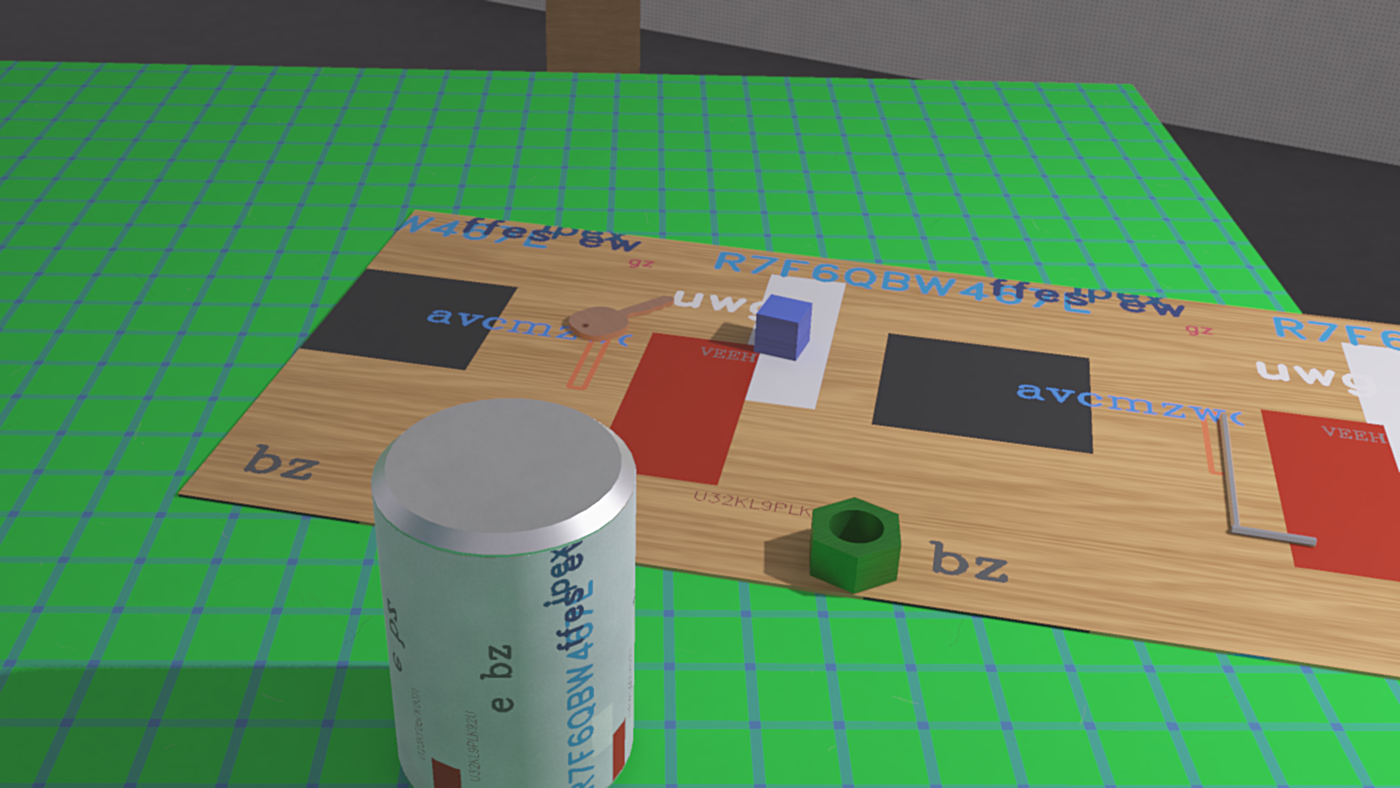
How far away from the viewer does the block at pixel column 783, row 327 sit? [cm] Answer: Looks like 68.2 centimeters.
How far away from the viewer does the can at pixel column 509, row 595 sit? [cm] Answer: Looks like 40.5 centimeters.
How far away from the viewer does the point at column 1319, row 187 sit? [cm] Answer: Looks like 304.8 centimeters.
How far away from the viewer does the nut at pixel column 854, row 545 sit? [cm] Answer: Looks like 54.7 centimeters.
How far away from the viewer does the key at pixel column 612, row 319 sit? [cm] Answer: Looks like 70.9 centimeters.
